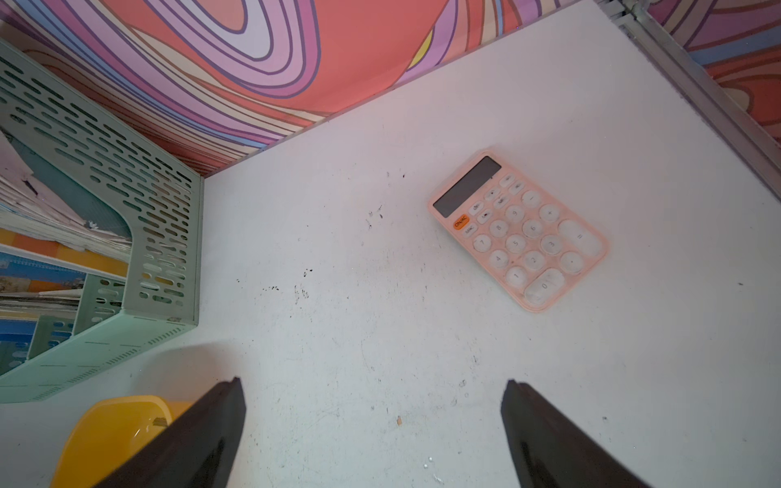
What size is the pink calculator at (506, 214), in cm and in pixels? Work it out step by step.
Physical span ≈ 14.9 cm
Edge pixels: (461, 168), (575, 284)
Span in pixels = √((575 - 461)² + (284 - 168)²) = 163 px
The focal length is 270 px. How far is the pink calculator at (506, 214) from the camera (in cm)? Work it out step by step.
Distance from the camera = focal length × physical span / span in pixels = 270 × 14.9 / 163 = 24.7 cm
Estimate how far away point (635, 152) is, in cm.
25.3
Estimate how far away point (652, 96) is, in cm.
26.6
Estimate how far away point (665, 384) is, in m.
0.191
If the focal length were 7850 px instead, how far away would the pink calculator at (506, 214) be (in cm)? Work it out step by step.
Distance from the camera = focal length × physical span / span in pixels = 7850 × 14.9 / 163 = 717.6 cm
